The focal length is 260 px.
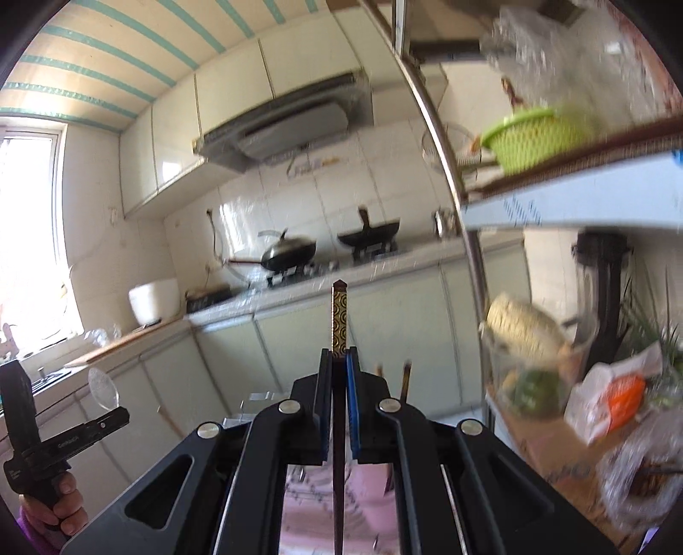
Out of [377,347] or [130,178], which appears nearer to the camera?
[377,347]

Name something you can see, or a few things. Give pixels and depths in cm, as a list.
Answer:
- dark chopstick [340,324]: 11.7 cm

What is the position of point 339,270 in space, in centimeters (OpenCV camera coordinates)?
(-0.6, -8.3, 105.6)

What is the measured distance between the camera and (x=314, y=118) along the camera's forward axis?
112.0 centimetres

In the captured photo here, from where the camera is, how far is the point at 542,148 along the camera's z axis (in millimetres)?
213

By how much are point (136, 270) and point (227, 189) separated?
833mm

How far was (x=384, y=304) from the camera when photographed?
0.981 metres

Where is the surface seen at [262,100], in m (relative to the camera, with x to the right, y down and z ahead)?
(-0.389, -0.950, 1.021)

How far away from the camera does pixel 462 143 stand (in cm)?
109.5

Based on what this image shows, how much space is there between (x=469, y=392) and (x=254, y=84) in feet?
6.012

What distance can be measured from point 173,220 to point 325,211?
1.199 metres

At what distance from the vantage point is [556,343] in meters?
0.344

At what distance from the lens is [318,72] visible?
95.2 centimetres

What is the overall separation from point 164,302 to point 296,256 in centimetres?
75.5

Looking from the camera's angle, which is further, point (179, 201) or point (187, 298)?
point (179, 201)

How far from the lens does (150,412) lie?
75.4 cm

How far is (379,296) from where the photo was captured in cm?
97.9

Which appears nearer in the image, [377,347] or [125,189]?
[377,347]
